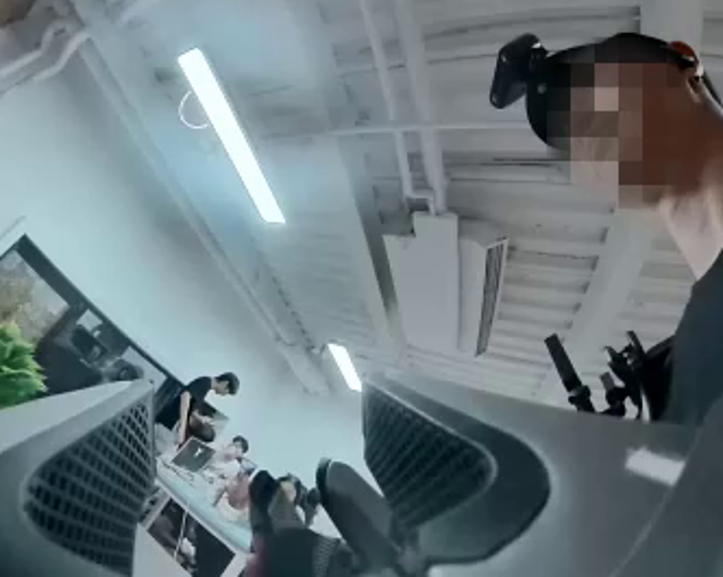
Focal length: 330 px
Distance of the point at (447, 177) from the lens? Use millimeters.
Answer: 2163 millimeters
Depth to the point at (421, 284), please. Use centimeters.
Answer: 264.3 centimeters
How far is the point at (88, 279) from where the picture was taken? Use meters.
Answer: 2.271 meters
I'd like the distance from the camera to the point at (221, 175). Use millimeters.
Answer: 2740 millimeters
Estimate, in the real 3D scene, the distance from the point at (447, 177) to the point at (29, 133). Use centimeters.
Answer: 313.8 centimeters
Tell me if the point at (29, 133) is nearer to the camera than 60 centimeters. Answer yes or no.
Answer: No
